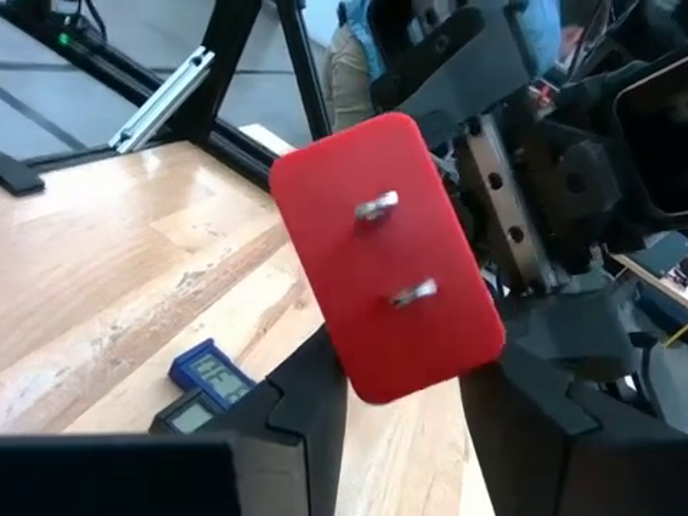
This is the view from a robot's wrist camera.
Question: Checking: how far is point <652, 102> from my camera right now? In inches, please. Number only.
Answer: 5.4

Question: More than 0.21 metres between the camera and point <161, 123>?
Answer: Yep.

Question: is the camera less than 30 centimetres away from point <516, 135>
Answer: Yep.

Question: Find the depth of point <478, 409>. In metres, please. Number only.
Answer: 0.087

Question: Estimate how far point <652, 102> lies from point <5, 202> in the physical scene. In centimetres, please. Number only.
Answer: 38.9

